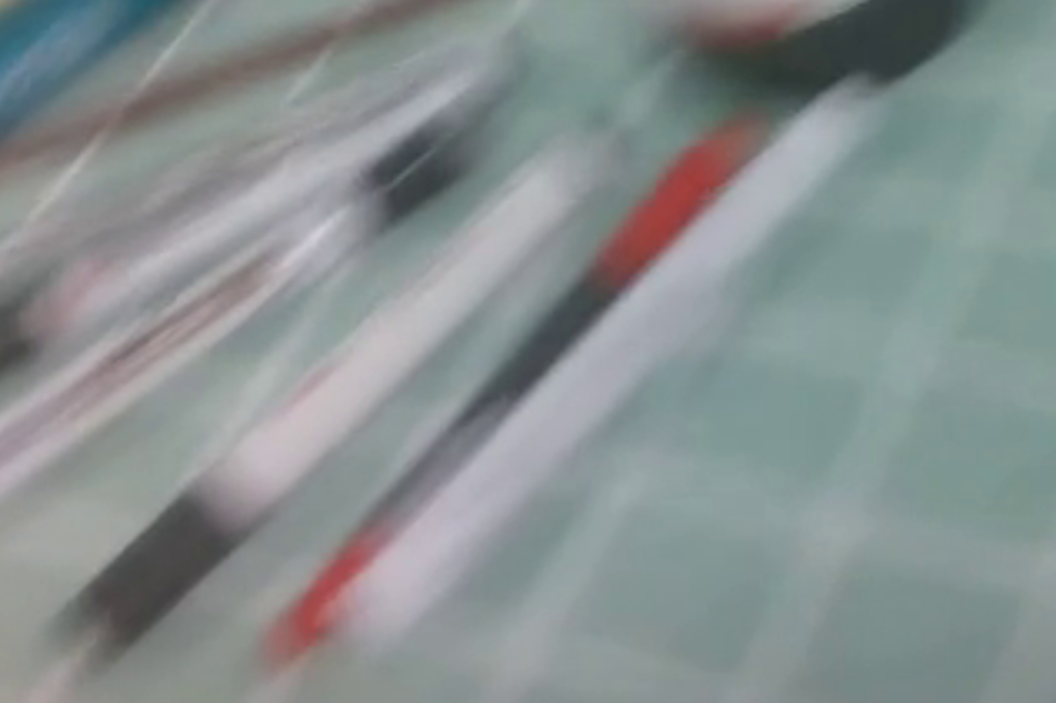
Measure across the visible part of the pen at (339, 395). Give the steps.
True span ≈ 16.3 cm
Edges: (86, 639), (605, 140)
Span in the image = √((605 − 86)² + (639 − 140)²) = 720 px
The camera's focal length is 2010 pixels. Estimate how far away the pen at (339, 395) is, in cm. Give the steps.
Depth = focal length × true span / span in the image = 2010 × 16.3 / 720 = 45.5 cm
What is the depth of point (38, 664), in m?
0.424
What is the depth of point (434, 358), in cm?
45.6
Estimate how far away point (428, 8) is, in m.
0.553
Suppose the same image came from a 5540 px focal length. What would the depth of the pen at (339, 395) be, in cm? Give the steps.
Depth = focal length × true span / span in the image = 5540 × 16.3 / 720 = 125.4 cm
